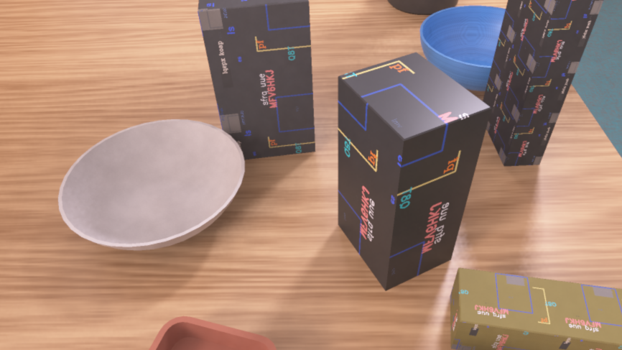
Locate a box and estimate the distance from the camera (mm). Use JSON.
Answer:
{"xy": [405, 164], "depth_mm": 302}

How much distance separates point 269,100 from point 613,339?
340mm

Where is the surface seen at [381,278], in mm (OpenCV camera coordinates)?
(58, 85, 396)

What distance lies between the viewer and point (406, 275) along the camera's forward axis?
39.8cm

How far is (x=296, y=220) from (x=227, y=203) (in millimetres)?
75

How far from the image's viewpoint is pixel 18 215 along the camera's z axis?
47.6 cm

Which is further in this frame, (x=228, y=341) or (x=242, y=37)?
(x=242, y=37)

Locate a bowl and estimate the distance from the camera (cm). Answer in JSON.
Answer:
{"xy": [151, 185], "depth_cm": 49.5}

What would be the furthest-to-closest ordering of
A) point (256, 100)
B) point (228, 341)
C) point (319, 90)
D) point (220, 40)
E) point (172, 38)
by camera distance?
point (172, 38) > point (319, 90) > point (256, 100) > point (220, 40) > point (228, 341)

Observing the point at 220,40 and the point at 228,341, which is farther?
the point at 220,40

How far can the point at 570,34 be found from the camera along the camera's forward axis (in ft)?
1.306

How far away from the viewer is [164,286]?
0.411 meters

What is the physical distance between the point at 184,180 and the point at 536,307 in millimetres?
341

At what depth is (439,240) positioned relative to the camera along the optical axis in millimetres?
386

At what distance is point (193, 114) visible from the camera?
587mm

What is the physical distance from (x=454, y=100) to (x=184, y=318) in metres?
0.247

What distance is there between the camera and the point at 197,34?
0.735m

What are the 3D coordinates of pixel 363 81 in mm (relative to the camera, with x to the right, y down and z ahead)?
(36, -65, 333)

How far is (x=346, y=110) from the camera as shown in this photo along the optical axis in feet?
1.138
